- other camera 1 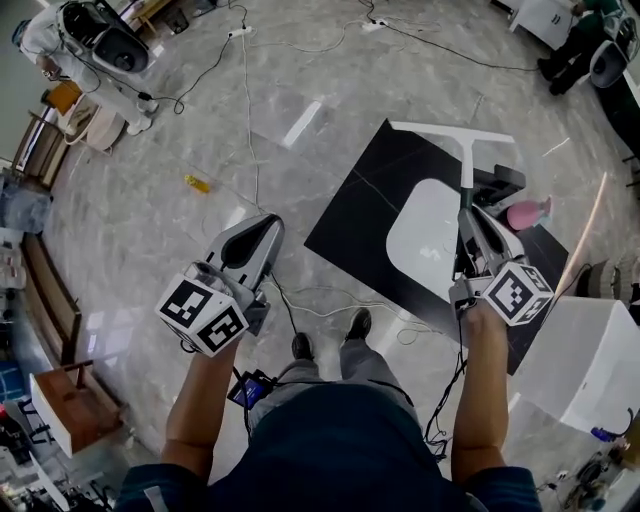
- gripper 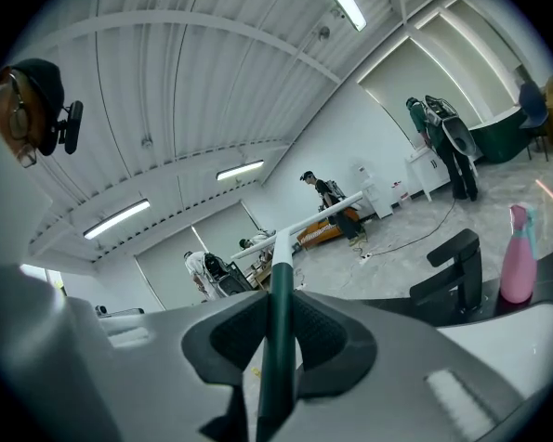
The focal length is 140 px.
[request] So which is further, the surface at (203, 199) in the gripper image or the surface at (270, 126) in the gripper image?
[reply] The surface at (203, 199) in the gripper image
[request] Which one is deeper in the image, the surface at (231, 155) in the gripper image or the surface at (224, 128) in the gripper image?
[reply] The surface at (231, 155) in the gripper image
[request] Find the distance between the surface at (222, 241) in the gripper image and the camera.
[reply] 12.8 feet
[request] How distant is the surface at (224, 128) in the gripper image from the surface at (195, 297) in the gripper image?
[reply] 12.5 feet
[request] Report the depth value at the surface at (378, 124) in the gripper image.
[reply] 6.6 feet
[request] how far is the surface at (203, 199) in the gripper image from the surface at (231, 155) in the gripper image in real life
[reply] 5.8 feet
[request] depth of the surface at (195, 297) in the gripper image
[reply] 10.0 feet
